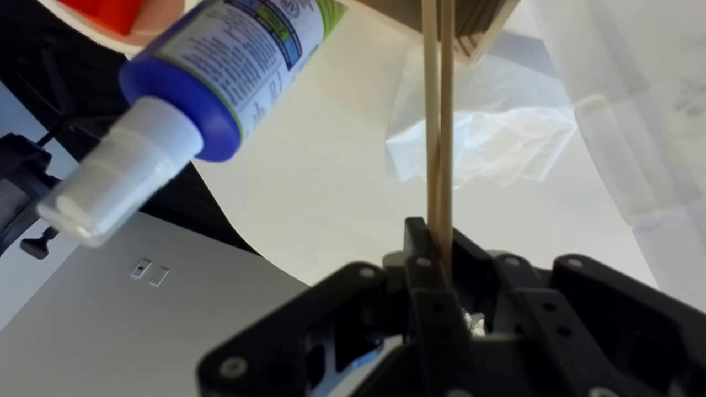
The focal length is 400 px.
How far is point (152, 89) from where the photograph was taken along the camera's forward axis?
0.14 meters

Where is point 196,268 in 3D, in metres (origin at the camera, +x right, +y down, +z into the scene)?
(-1.135, 0.490, 2.898)

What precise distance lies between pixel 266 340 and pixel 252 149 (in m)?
0.35

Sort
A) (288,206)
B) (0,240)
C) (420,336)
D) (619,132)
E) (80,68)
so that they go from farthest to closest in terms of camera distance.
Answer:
(80,68) > (0,240) > (288,206) > (619,132) > (420,336)

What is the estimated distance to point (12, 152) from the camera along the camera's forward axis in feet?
5.25

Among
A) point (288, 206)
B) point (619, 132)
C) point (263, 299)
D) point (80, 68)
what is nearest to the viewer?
point (619, 132)

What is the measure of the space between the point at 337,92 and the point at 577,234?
22.8 centimetres

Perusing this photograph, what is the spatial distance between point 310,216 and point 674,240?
14.49 inches

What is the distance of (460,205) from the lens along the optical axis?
36.4 centimetres

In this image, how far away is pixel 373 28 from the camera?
0.846 ft

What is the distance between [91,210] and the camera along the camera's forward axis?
0.384 feet

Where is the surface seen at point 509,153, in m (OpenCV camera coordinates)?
(0.111, -0.034, 0.290)

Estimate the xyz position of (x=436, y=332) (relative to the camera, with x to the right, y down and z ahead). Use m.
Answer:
(0.018, 0.029, 0.088)

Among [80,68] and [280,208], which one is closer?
[280,208]

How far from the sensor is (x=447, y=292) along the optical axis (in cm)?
10.3

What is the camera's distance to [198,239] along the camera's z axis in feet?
9.98

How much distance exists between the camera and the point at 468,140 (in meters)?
0.29

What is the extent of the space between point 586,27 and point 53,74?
224.9 cm

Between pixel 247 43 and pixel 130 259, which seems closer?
pixel 247 43

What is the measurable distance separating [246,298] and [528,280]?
2.83 metres

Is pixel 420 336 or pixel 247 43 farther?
pixel 247 43

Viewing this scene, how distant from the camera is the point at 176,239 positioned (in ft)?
9.97

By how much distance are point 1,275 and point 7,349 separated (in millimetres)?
493
